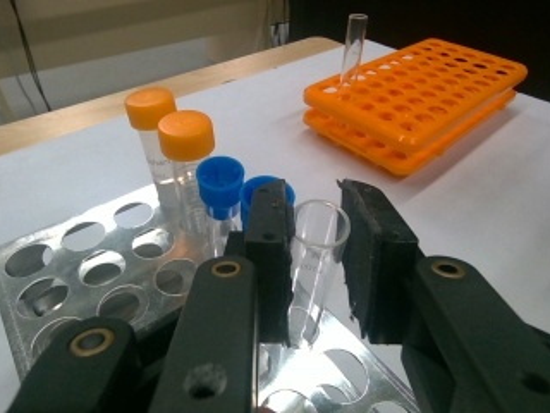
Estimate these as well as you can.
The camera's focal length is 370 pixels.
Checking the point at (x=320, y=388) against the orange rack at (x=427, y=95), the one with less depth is the point at (x=320, y=388).
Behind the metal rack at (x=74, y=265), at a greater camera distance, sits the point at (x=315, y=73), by 34.6 cm.
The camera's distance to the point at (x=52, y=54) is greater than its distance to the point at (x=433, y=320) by 126.9 cm.
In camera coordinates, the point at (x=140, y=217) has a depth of 17.8 cm.
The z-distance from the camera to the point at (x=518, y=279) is 25.1 cm.
